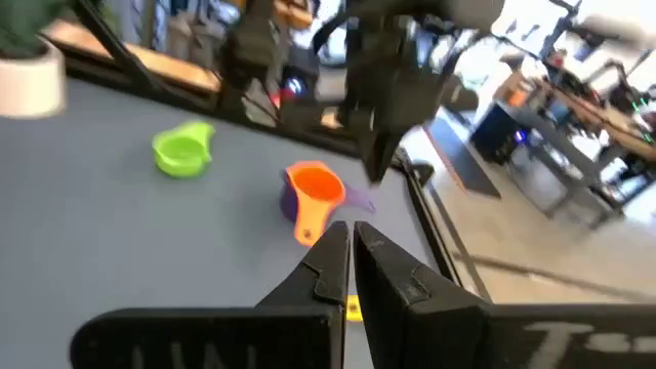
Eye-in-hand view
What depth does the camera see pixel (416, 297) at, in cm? Maybe 6.1 cm.
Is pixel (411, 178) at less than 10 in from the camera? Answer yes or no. no
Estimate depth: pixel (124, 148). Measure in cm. Depth: 45.2 cm.
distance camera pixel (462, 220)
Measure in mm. The camera is 2293 mm from pixel (462, 220).
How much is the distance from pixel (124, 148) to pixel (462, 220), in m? 2.229 m
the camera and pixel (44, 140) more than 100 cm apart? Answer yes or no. no
